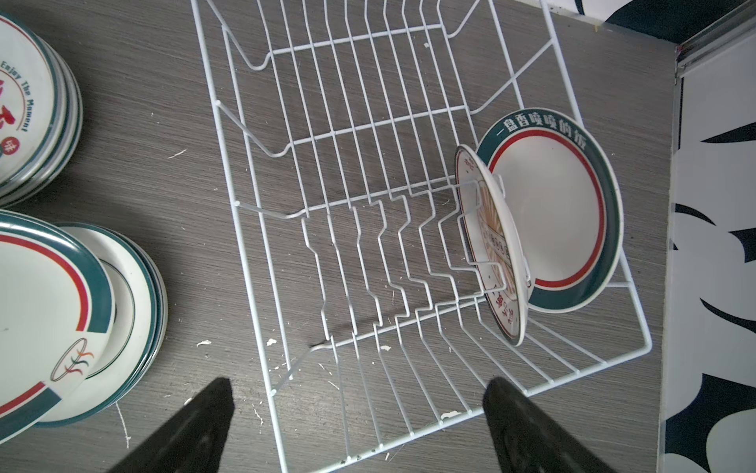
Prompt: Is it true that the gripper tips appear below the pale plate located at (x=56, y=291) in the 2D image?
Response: Yes.

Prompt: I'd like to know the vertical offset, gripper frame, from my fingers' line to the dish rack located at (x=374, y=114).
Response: 70 mm up.

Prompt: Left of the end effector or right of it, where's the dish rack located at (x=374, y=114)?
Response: Right.

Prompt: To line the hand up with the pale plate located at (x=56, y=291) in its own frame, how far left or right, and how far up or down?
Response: 292 mm to the left, then 65 mm down.

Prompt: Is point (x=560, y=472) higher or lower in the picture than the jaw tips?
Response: Lower.

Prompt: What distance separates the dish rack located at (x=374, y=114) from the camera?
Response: 349 mm.

